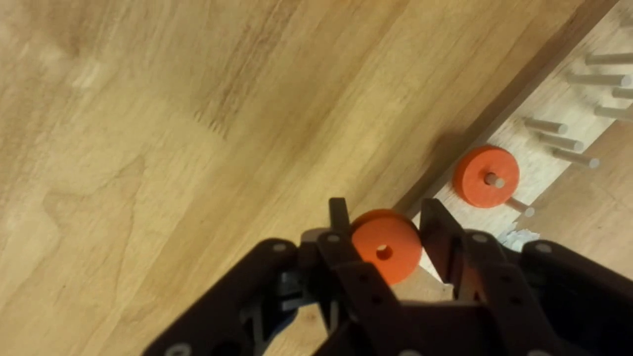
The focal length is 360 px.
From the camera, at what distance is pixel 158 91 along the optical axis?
0.199 metres

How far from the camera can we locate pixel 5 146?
19.9cm

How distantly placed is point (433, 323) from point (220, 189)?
15.8cm

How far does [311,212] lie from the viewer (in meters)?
0.227

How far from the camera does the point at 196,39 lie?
0.636 ft

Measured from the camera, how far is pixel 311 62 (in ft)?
0.666

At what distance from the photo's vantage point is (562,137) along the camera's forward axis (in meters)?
0.208

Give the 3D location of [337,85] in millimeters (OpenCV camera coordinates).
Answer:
(11, -54, 208)

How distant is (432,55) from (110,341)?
271mm

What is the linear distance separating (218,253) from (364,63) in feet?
0.477

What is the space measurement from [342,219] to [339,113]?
8.8 centimetres

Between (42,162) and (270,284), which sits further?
(42,162)

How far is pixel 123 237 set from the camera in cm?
21.9

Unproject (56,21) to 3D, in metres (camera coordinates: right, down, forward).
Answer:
(-0.133, -0.081, 0.185)

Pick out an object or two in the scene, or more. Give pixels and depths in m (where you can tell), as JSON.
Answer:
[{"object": "orange ring", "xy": [388, 231]}, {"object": "thin peg", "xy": [521, 206], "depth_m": 0.225}]

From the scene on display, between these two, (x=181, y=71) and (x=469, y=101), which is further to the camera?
(x=469, y=101)

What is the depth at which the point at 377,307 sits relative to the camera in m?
0.085

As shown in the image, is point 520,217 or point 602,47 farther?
point 520,217
